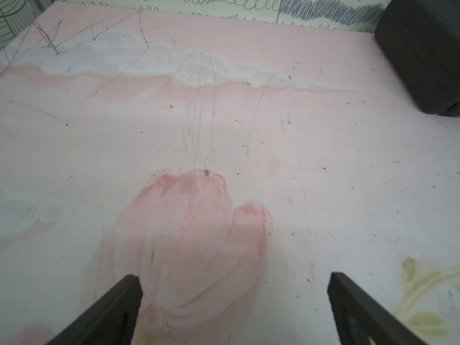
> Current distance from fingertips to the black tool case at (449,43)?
31.5 centimeters
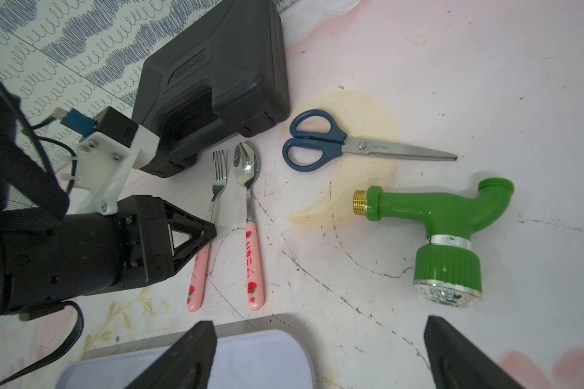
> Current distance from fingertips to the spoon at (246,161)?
21.7 centimeters
